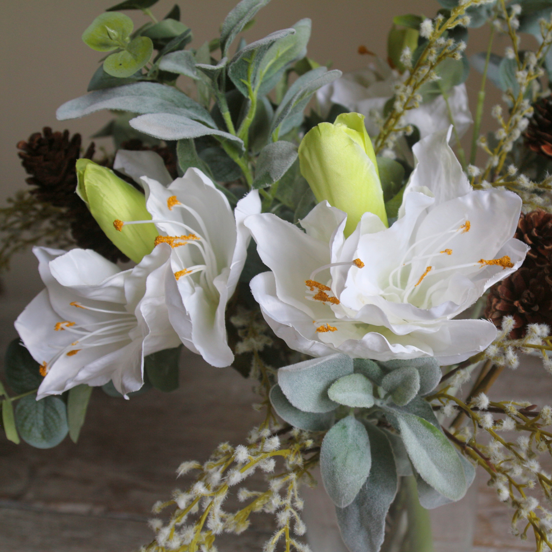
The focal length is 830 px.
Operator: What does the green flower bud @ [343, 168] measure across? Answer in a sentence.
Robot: The true width of the green flower bud @ [343, 168] is 4.0 cm.
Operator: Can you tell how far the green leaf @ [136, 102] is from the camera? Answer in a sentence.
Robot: As far as I can tell, the green leaf @ [136, 102] is 50.1 cm from the camera.
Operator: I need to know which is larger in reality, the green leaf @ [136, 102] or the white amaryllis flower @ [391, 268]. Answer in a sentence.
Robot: If the green leaf @ [136, 102] and the white amaryllis flower @ [391, 268] were placed side by side, the bigger would be the white amaryllis flower.
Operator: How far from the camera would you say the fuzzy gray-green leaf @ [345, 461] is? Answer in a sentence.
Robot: The scene depth at the fuzzy gray-green leaf @ [345, 461] is 48.0 cm.
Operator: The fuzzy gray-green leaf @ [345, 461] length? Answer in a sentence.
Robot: The estimate for the length of the fuzzy gray-green leaf @ [345, 461] is 5.4 cm.
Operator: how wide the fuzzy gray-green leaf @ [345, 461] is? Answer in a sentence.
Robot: In reality, the fuzzy gray-green leaf @ [345, 461] is 3.0 cm wide.
